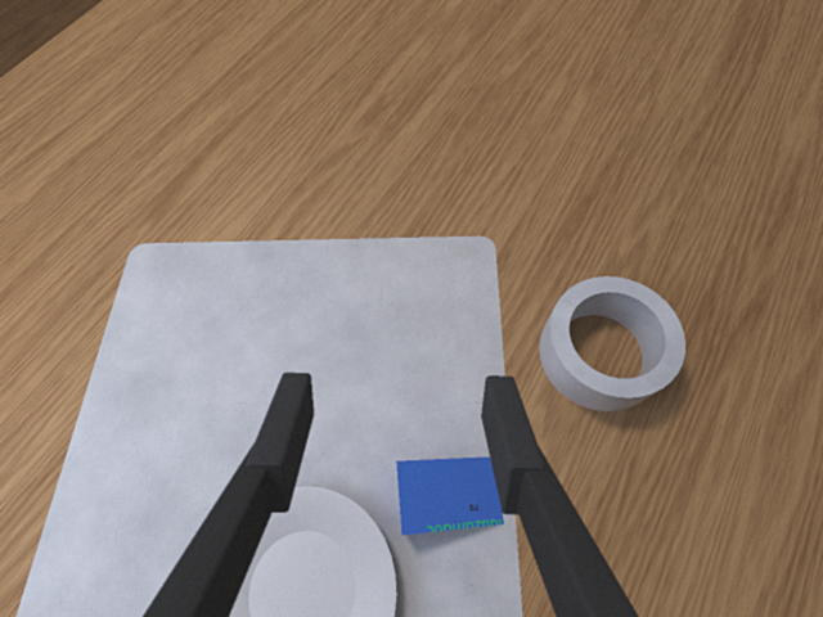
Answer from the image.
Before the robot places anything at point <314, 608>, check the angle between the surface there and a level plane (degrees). 0
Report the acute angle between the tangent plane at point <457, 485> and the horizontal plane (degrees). 24
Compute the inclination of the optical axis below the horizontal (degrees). 65
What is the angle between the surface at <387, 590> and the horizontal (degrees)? 22
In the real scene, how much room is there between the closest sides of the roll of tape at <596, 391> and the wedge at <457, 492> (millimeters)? 82
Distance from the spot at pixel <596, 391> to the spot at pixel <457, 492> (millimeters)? 135
